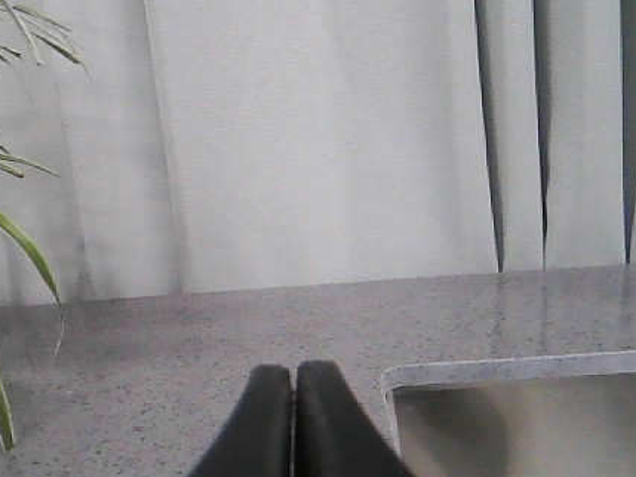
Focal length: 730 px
At which pixel can you see the counter, and how far away, in cm?

(134, 379), 54.4cm

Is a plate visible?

No.

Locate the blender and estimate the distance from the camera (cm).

Not in the image.

